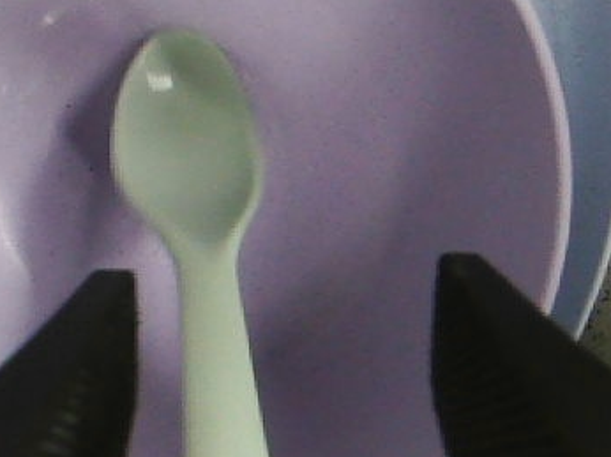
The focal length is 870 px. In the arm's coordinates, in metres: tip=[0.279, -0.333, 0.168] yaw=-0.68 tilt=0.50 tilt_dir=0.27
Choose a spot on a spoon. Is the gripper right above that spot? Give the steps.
Spoon: at (186, 159)
Spot straight below the gripper: (221, 272)
Offset right in the image ≈ -0.002 m
Offset up in the image ≈ 0.019 m
Image right, in the arm's axes = (cos(yaw), sin(yaw)) = (cos(-0.68), sin(-0.68)) = (0.778, -0.629)
Image up, in the arm's axes = (-sin(yaw), cos(yaw)) = (0.629, 0.778)
Move = offset right * image right + offset up * image up = -0.002 * (0.778, -0.629) + 0.019 * (0.629, 0.778) = (0.010, 0.016) m
Goal = tip + move = (0.279, -0.333) + (0.010, 0.016) = (0.289, -0.317) m
Distance to move = sqrt(0.010^2 + 0.016^2) = 0.019 m
Lined up (within 0.02 m)? 0.019 < 0.02, so yes
